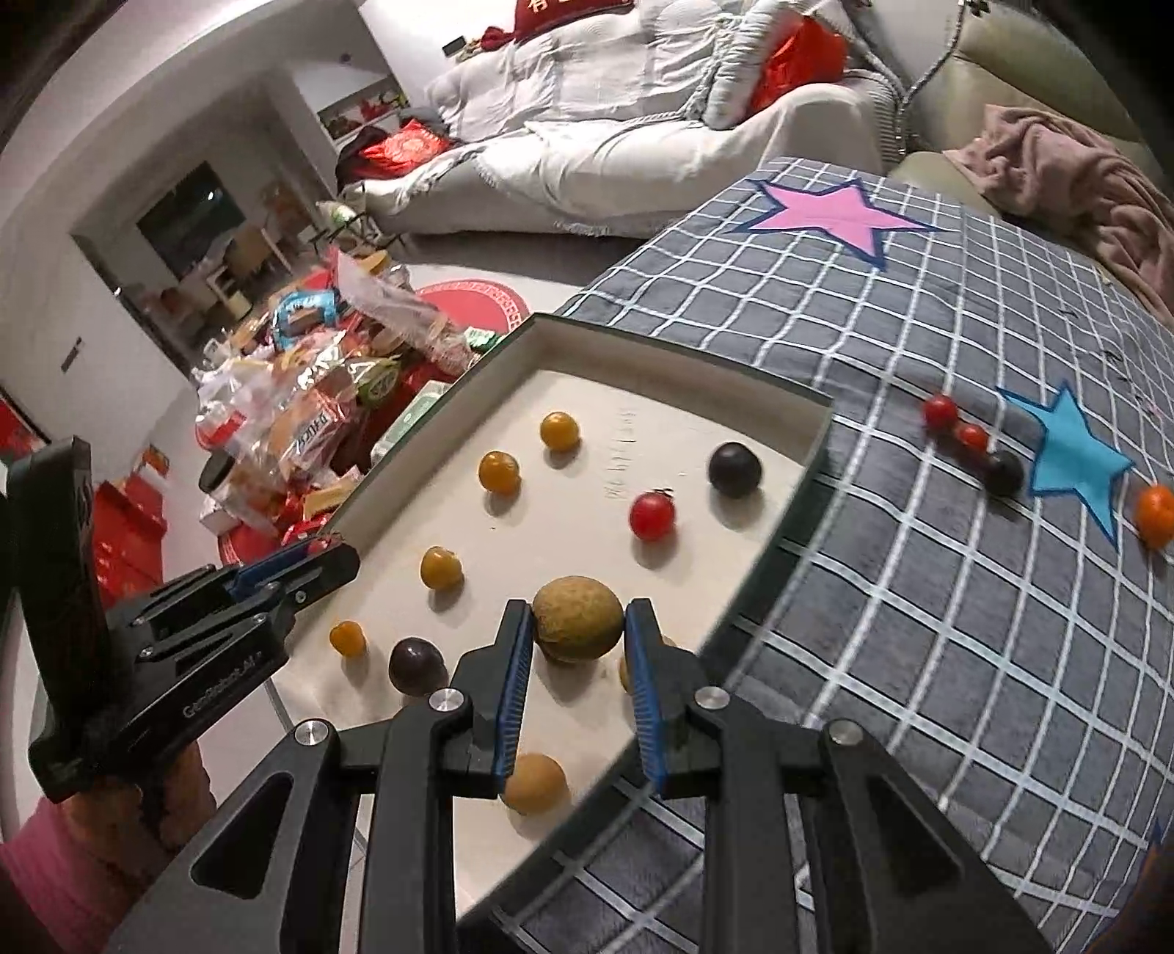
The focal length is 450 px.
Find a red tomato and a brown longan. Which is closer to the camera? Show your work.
Red tomato: at (651, 516), depth ≈ 19.9 cm
Brown longan: at (576, 620), depth ≈ 11.4 cm
Compare the depths: 11.4 < 19.9
Answer: brown longan
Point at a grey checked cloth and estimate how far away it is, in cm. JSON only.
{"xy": [954, 624], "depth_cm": 14.3}
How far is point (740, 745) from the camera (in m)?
0.07
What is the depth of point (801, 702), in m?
0.15
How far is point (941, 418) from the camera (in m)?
0.18
